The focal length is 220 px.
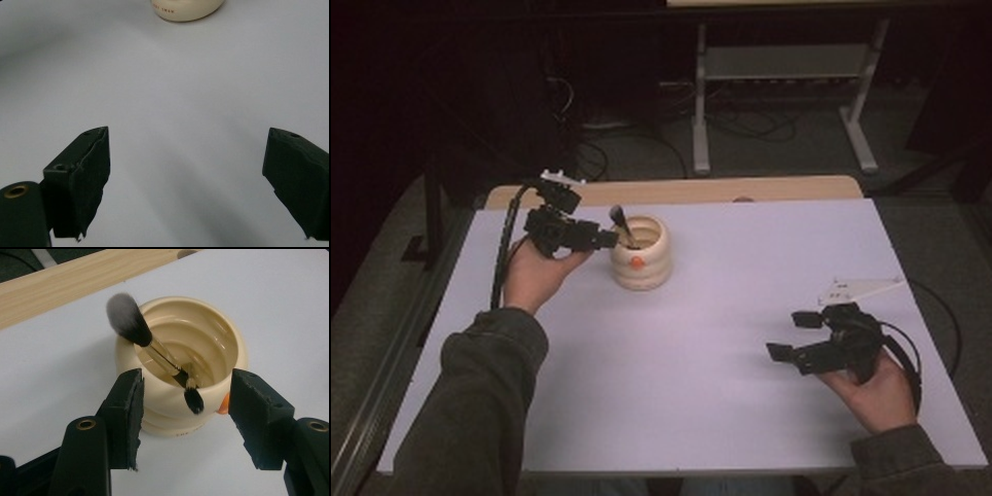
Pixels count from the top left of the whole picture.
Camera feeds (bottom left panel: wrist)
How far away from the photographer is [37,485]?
6.2 centimetres

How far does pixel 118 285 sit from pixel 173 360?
186mm

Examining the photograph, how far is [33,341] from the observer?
0.253m

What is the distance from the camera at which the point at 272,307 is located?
1.090ft

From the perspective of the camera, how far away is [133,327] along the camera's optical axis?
5.71 inches

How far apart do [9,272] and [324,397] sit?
139.8 cm

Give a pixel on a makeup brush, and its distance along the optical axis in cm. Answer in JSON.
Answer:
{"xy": [155, 352], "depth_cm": 16.6}

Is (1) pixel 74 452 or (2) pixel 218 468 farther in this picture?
(2) pixel 218 468

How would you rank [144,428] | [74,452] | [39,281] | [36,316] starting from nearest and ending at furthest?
[74,452] < [144,428] < [36,316] < [39,281]

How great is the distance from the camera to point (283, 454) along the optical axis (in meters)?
0.075

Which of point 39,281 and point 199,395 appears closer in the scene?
point 199,395

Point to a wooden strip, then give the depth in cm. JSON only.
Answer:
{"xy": [27, 295], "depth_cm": 30.6}

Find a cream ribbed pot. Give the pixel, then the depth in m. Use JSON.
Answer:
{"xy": [191, 346], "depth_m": 0.223}

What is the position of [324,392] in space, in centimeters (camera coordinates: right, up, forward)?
(20.1, -2.5, 27.6)

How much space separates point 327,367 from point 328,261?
0.247 metres

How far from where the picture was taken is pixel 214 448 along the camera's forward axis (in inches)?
8.92

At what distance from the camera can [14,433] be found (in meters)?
0.208

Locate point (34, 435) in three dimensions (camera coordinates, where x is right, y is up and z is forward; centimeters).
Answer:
(-12.2, -5.9, 20.9)

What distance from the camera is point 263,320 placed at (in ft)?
1.043

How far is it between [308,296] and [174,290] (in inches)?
8.74
